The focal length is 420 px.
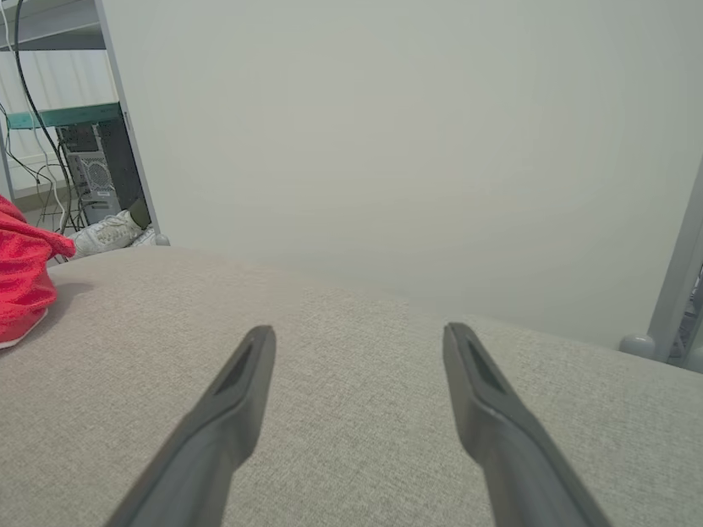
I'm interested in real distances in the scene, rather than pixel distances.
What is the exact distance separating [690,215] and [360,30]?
1.513 ft

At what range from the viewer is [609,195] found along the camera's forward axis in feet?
1.598

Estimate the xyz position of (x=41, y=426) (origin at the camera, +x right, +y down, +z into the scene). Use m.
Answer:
(-0.170, 0.089, 0.218)

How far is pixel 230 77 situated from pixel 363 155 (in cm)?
27.1

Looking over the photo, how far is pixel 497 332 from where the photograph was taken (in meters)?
0.315

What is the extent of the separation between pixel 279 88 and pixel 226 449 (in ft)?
2.251

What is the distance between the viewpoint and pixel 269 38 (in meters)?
0.655

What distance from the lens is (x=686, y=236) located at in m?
0.460

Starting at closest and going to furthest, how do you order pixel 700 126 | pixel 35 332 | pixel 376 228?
pixel 35 332
pixel 700 126
pixel 376 228

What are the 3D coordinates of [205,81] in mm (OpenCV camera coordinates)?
(-250, -311, 743)

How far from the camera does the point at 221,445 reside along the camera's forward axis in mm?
72

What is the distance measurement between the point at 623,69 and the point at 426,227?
11.51 inches

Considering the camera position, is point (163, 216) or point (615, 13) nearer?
point (615, 13)

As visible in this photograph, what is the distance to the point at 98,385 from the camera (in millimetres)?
250

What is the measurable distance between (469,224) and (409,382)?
0.393 m

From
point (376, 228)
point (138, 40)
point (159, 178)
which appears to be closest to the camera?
point (376, 228)

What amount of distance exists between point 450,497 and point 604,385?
5.34 inches

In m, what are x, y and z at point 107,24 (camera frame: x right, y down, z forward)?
(-0.457, -0.448, 0.809)

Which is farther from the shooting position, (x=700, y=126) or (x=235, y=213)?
(x=235, y=213)

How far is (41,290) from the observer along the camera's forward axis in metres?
0.333

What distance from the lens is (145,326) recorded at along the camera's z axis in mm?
321

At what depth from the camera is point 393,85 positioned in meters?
0.584

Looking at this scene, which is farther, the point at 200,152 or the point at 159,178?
the point at 159,178
